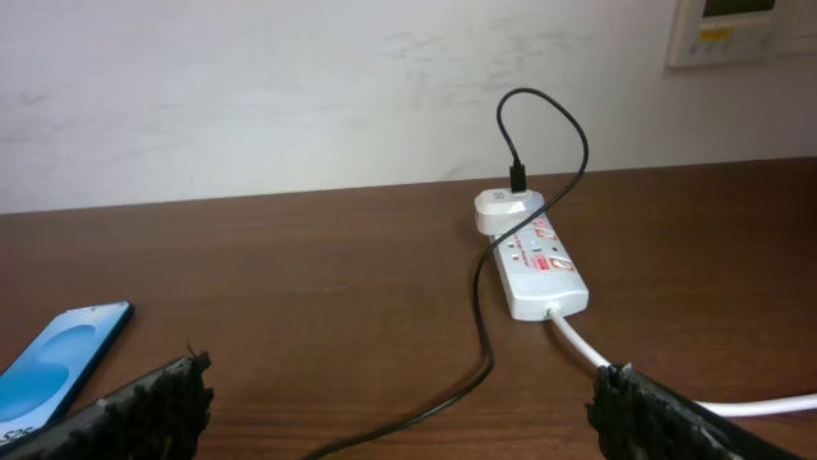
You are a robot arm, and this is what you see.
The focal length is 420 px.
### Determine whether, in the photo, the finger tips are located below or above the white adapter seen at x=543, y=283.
below

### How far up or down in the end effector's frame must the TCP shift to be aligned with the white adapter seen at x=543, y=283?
down: 11.6 centimeters

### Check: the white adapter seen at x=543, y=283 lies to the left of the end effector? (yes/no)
no

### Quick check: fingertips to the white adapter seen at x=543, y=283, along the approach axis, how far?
approximately 23.0 centimeters

